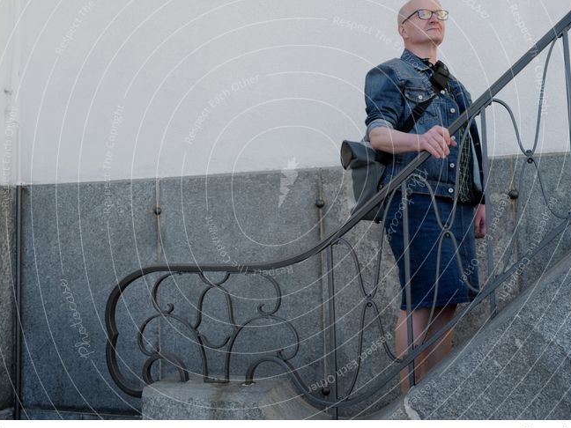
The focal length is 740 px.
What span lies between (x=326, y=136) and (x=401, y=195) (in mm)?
1461

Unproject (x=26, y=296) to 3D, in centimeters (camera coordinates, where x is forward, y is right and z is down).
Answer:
(527, -183, 58)

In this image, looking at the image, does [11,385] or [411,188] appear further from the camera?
[11,385]

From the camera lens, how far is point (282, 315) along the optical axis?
476 centimetres

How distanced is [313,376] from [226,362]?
1138mm

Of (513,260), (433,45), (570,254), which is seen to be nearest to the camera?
(570,254)

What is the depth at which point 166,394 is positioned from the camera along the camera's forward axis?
138 inches

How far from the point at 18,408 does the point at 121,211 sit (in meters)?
1.55

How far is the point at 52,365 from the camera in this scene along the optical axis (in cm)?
522

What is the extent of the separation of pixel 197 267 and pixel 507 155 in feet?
6.60

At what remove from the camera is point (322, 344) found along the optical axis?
4699 mm

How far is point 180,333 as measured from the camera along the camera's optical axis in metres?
4.94

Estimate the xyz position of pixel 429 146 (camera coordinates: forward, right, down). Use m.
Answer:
(3.09, 0.60, -0.28)

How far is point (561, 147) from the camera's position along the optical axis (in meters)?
4.40

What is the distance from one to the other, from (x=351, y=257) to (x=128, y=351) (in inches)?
65.7

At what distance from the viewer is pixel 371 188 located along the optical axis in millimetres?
3500

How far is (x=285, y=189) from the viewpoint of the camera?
483 cm

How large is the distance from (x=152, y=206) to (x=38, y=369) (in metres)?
1.42

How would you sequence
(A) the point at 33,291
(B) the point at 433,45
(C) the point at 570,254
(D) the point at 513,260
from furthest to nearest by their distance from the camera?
1. (A) the point at 33,291
2. (D) the point at 513,260
3. (B) the point at 433,45
4. (C) the point at 570,254

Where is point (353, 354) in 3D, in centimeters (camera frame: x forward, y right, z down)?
(463, 42, 87)

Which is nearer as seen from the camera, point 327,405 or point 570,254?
point 570,254

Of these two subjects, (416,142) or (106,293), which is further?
(106,293)

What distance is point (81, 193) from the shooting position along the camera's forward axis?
5.22 metres
